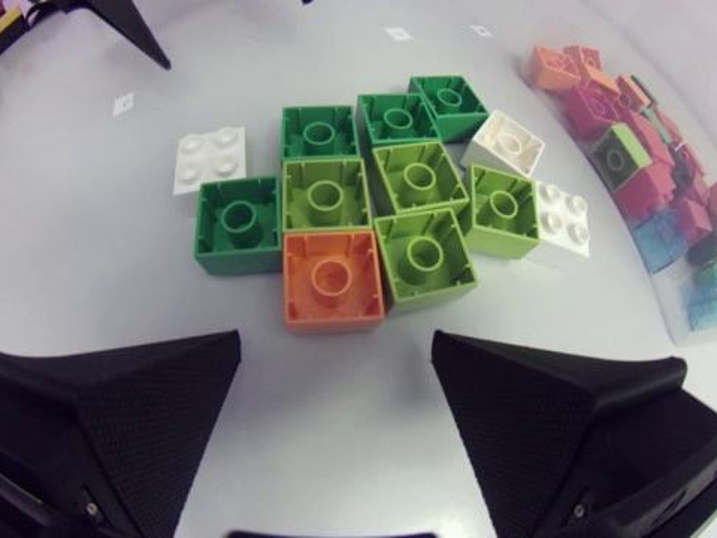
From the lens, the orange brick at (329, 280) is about 4.6 inches away.
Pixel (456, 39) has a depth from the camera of 8.3 inches.
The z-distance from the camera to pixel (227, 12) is 8.1 inches.
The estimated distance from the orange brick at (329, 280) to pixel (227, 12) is 9.9 inches.
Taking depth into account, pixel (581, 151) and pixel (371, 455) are 8.4 inches apart.
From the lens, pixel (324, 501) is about 4.1 inches away.
